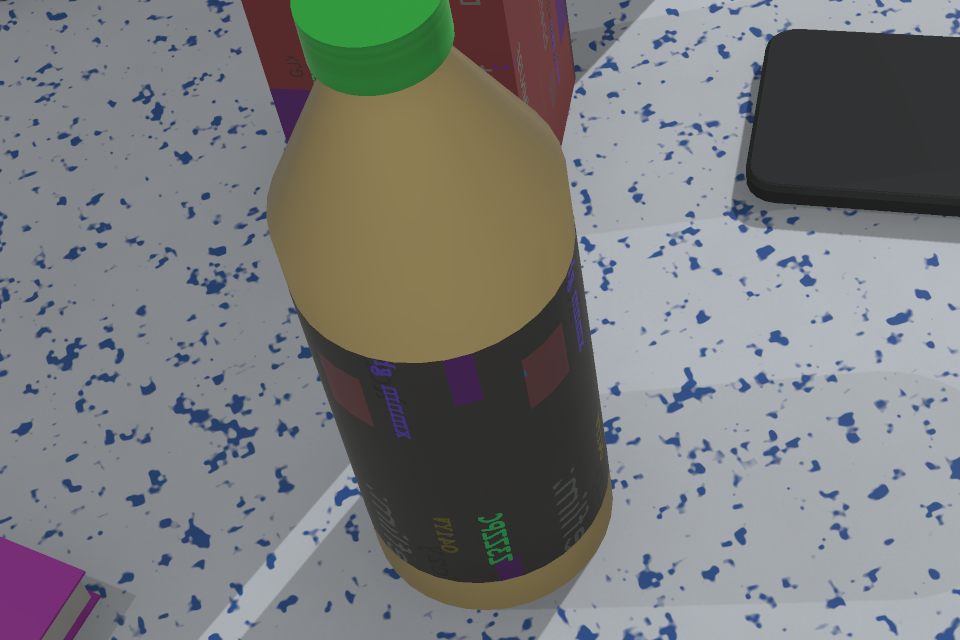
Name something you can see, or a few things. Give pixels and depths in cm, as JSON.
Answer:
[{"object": "bottle", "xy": [443, 305], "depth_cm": 36.5}]

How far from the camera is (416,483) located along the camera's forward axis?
422mm

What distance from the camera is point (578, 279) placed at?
402 mm

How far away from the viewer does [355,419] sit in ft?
1.35

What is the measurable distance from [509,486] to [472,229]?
8.6 cm

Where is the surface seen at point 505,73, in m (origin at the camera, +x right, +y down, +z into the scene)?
(0.007, -0.068, 0.487)

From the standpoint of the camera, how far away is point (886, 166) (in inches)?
20.94

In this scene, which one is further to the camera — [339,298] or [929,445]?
[929,445]

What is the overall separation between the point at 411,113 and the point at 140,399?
20.9 centimetres

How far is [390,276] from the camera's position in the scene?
1.190 feet

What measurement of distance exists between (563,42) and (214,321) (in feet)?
0.46

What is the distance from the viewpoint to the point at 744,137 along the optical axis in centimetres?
55.7

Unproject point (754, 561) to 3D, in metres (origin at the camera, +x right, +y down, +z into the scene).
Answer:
(0.072, 0.064, 0.468)

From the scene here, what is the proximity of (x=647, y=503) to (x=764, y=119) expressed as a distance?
0.451ft

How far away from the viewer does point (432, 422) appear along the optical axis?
15.69 inches

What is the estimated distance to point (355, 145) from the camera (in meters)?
0.35

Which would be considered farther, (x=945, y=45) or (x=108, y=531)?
(x=945, y=45)

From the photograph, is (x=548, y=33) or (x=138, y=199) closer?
(x=548, y=33)
